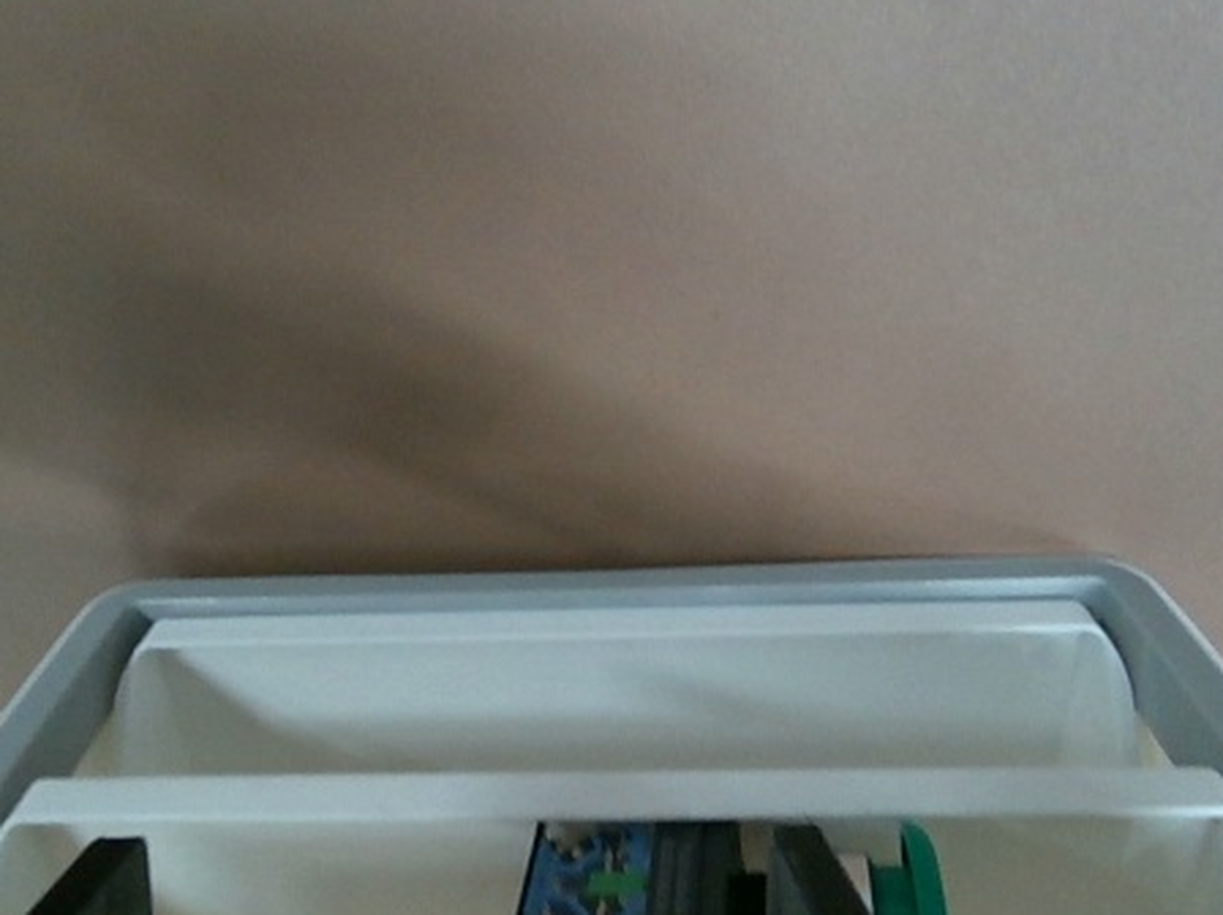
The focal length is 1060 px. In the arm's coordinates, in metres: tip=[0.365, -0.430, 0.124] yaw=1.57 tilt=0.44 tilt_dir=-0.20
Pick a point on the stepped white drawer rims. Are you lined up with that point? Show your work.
Stepped white drawer rims: pixel (333, 801)
Where the gripper would land: (534, 453)
Gap right in the picture ≈ -0.034 m
Gap up in the picture ≈ -0.032 m
Picture right, in the arm's axes = (cos(yaw), sin(yaw)) = (cos(1.57), sin(1.57)) = (0.001, 1.000)
Picture up, in the arm's axes = (-sin(yaw), cos(yaw)) = (-1.000, 0.001)
Move = gap right × picture right + gap up × picture up = -0.034 × (0.001, 1.000) + (-0.032) × (-1.000, 0.001) = (0.032, -0.034) m
Goal = tip + move = (0.365, -0.430) + (0.032, -0.034) = (0.397, -0.464) m
Length of the move = √(0.032² + (-0.034)²) = 0.047 m
Lined up (within 0.02 m)? 0.047 ≥ 0.02, so no
